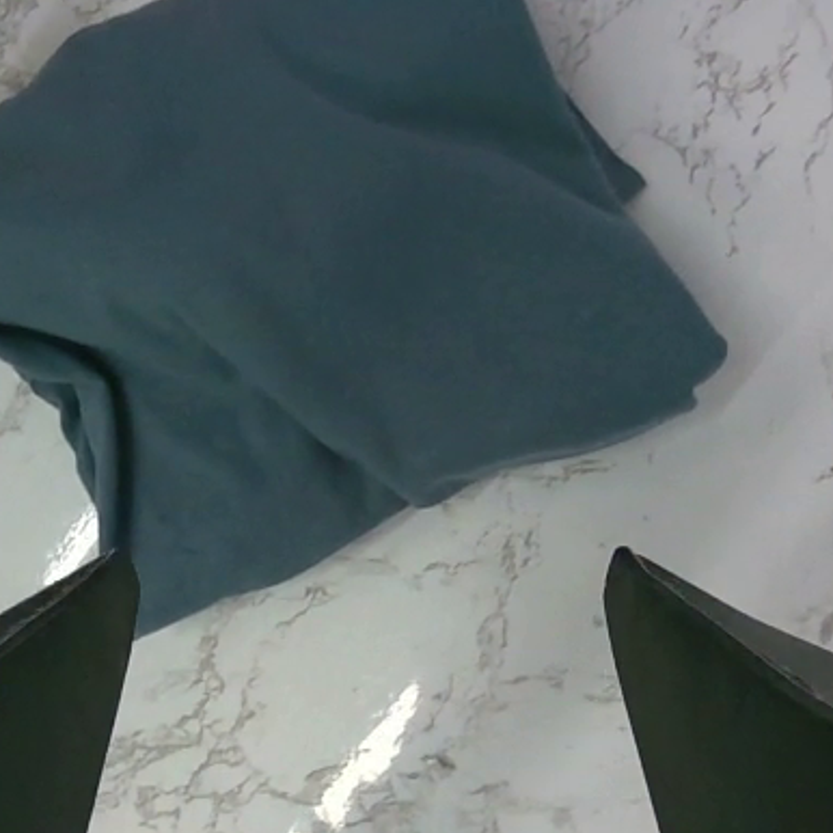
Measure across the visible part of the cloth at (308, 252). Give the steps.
Physical span ≈ 20.5 cm
Opposite edges: (27, 376), (590, 129)
Apparent span = sqrt((590 - 27)^2 + (376 - 129)^2) = 615 px
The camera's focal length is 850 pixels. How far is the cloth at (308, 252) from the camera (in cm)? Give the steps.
Distance = focal length * physical span / apparent span = 850 * 20.5 / 615 = 28.3 cm
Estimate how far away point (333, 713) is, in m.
0.329
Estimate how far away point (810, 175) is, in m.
0.294
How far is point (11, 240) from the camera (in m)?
0.265
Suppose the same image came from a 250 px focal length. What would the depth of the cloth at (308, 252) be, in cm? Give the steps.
Distance = focal length * physical span / apparent span = 250 * 20.5 / 615 = 8.3 cm
